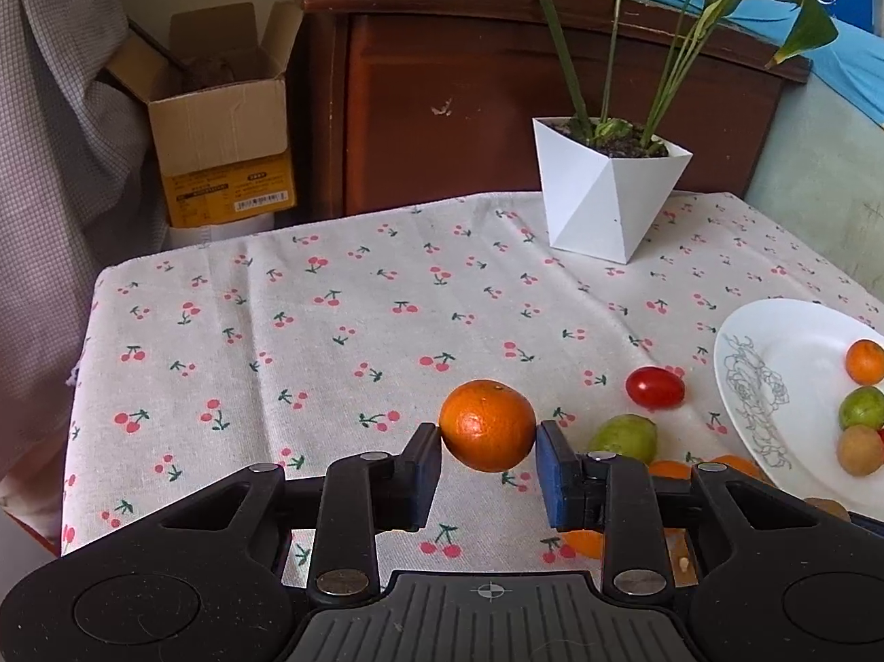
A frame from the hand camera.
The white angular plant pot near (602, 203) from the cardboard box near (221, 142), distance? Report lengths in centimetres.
31.6 centimetres

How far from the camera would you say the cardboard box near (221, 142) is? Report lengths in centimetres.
37.1 centimetres

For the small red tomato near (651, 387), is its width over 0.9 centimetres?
yes

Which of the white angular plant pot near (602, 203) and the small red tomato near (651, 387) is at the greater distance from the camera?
the white angular plant pot

